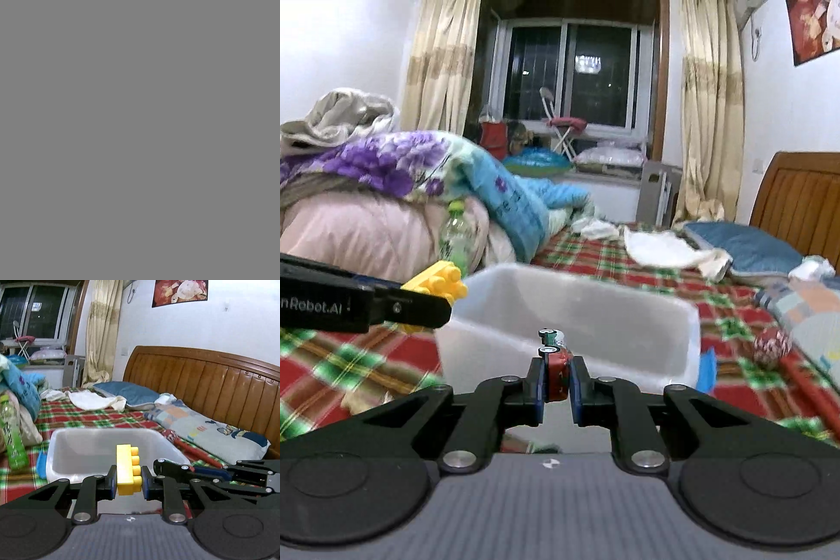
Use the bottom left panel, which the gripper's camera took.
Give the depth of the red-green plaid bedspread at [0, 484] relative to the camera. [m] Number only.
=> 0.26
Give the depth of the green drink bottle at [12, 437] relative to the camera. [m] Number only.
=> 0.32
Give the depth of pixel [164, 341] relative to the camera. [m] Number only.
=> 1.44
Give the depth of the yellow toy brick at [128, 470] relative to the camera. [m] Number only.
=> 0.14
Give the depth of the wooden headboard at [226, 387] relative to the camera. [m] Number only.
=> 0.95
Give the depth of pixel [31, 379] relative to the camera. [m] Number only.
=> 0.98
